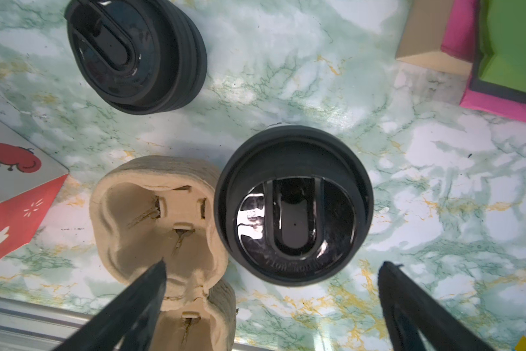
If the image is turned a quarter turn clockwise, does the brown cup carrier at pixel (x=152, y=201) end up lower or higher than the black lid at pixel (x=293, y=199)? Higher
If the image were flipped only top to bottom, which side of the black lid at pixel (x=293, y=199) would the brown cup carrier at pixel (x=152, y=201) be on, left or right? Left
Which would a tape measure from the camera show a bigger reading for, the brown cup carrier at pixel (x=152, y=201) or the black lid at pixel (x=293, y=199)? The brown cup carrier
